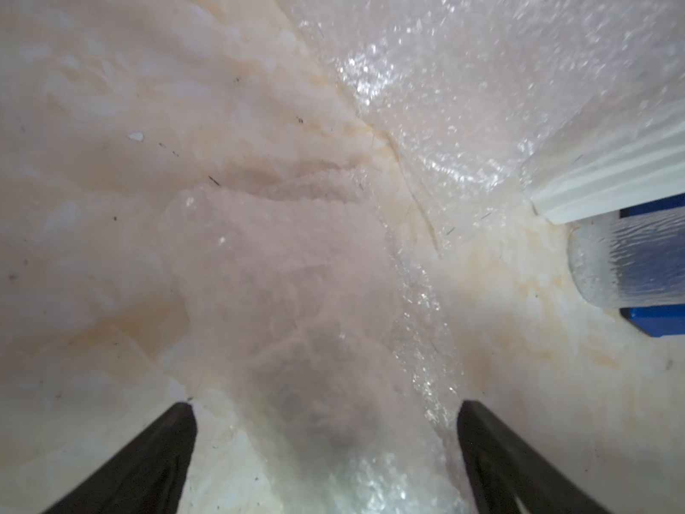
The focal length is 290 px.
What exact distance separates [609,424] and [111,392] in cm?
40.9

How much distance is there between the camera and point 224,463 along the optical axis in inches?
5.58

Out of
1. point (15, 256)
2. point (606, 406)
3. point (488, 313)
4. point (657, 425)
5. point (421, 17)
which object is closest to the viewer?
point (15, 256)

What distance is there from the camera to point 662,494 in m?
0.313

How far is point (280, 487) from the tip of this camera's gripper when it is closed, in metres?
0.081

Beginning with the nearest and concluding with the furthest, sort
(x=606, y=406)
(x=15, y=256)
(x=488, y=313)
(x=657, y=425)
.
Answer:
1. (x=15, y=256)
2. (x=488, y=313)
3. (x=606, y=406)
4. (x=657, y=425)

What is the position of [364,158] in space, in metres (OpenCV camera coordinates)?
(0.016, -0.068, 0.214)

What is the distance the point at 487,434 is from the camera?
0.082 metres

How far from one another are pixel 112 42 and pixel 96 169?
0.071 meters

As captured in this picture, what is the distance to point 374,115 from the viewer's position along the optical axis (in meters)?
0.218

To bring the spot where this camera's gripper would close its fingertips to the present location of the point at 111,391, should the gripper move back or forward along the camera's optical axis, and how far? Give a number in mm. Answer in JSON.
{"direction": "forward", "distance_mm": 30}

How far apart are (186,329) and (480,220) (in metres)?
0.240

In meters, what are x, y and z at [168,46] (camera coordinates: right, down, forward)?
(-0.104, -0.117, 0.163)

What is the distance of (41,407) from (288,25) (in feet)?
0.823

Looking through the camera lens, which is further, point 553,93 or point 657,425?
point 657,425

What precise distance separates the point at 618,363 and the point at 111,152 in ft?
1.548

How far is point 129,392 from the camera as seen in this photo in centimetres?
12.8

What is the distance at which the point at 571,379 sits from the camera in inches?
11.02

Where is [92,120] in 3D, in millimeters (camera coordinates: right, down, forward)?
(-130, -66, 139)

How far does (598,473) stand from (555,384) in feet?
0.277

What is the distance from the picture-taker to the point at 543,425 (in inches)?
9.94

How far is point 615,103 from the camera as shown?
22.3cm

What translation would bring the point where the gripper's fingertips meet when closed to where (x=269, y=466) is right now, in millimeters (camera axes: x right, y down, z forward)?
(-31, 50, 49)

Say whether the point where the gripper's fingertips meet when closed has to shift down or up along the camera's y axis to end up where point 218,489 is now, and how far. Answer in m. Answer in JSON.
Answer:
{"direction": "down", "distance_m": 0.058}

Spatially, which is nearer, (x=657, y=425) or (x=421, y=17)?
(x=421, y=17)

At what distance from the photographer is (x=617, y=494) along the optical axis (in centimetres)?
28.1

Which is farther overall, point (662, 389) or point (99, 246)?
point (662, 389)
